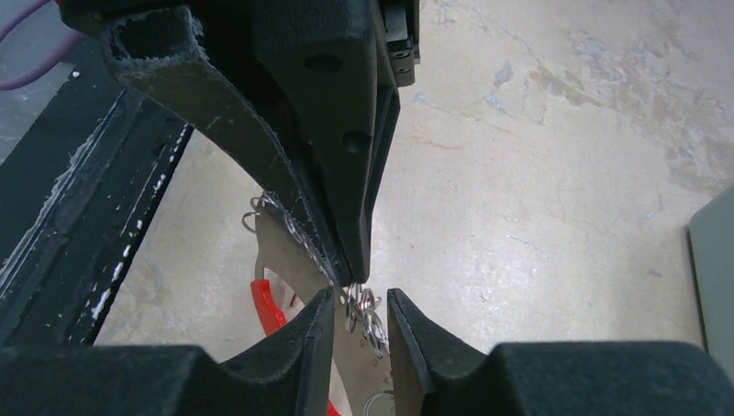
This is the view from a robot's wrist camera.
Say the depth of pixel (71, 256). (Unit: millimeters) 256 mm
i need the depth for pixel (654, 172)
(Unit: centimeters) 34.4 cm
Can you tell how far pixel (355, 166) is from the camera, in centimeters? 11.5 cm
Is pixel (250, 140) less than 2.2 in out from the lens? no
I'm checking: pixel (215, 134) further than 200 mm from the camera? no
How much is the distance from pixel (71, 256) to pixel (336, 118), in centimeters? 25.0 cm
